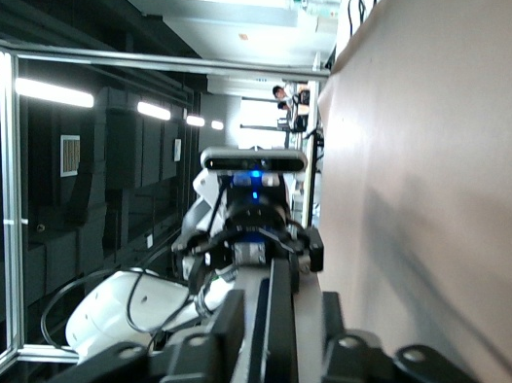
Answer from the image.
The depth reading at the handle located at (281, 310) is 17.4 centimeters.
